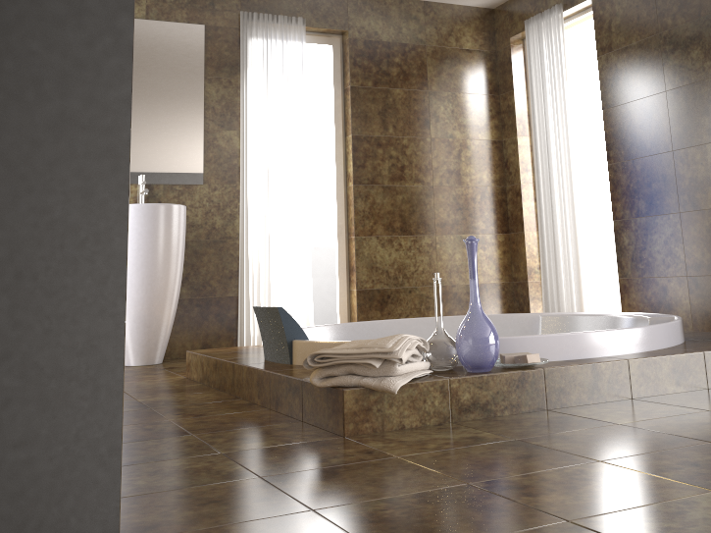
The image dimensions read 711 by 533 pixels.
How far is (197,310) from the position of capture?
5.54 metres

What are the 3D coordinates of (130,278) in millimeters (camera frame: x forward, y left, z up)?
(4990, 1263, -49)

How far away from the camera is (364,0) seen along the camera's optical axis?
6.04 m

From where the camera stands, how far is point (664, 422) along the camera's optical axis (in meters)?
2.39

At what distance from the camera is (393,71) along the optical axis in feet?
20.1

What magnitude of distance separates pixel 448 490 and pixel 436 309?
1.07 meters

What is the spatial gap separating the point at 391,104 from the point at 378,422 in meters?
3.95

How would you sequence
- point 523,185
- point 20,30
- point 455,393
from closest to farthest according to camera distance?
point 20,30 → point 455,393 → point 523,185

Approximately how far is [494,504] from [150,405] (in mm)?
1942

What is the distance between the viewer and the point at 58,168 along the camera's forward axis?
1.59m

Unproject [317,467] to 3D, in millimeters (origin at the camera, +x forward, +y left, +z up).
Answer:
(2078, 83, -444)

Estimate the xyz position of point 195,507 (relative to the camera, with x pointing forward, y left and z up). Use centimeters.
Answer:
(178, 30, -45)

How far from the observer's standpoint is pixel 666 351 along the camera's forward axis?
3.02 m

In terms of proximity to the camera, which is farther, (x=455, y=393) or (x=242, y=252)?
(x=242, y=252)

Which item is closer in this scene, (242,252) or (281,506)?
(281,506)

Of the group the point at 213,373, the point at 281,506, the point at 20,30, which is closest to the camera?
the point at 20,30

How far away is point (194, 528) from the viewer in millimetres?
1635

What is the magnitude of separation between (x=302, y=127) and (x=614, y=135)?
82.0 inches

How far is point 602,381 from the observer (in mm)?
2800

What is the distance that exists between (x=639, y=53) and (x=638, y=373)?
110 inches

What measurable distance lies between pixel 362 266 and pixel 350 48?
1.55 meters

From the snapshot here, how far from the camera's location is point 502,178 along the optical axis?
21.2ft

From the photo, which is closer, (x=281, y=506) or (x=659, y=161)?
(x=281, y=506)
